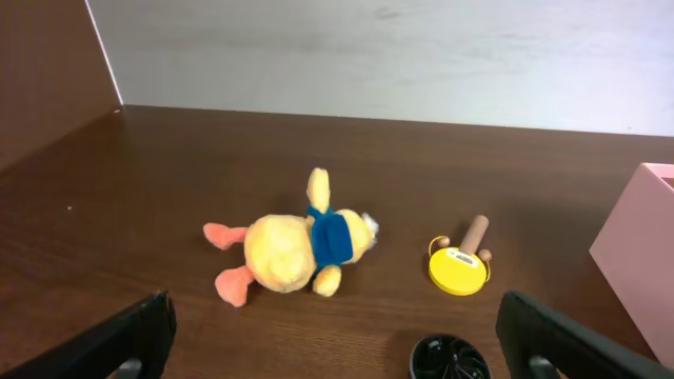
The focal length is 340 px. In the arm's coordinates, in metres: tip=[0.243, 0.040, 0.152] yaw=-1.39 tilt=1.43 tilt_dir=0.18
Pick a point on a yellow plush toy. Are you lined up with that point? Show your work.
Yellow plush toy: pixel (298, 247)
Going straight down, the gripper lands: below the picture
Error right in the picture: about -0.031 m
Error up in the picture: about 0.146 m
Picture right, in the arm's axes = (cos(yaw), sin(yaw)) = (cos(-1.39), sin(-1.39)) = (0.180, -0.984)
Picture up, in the arm's axes = (-sin(yaw), cos(yaw)) = (0.984, 0.180)
Move = error right * picture right + error up * picture up = -0.031 * (0.180, -0.984) + 0.146 * (0.984, 0.180) = (0.138, 0.057) m
Target = tip + move = (0.243, 0.040) + (0.138, 0.057) = (0.381, 0.097) m
Length of the move = sqrt(0.138^2 + 0.057^2) = 0.149 m
Lined up (within 0.02 m)? 0.149 >= 0.02, so no
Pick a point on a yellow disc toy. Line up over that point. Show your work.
Yellow disc toy: pixel (459, 272)
Going straight down, the gripper lands: below the picture
Error right in the picture: about 0.112 m
Error up in the picture: about 0.154 m
Picture right, in the arm's axes = (cos(yaw), sin(yaw)) = (cos(-1.39), sin(-1.39)) = (0.180, -0.984)
Picture up, in the arm's axes = (-sin(yaw), cos(yaw)) = (0.984, 0.180)
Move = error right * picture right + error up * picture up = 0.112 * (0.180, -0.984) + 0.154 * (0.984, 0.180) = (0.172, -0.082) m
Target = tip + move = (0.243, 0.040) + (0.172, -0.082) = (0.415, -0.042) m
Length of the move = sqrt(0.172^2 + (-0.082)^2) = 0.191 m
Lined up before the move (within 0.02 m)? 0.191 >= 0.02, so no
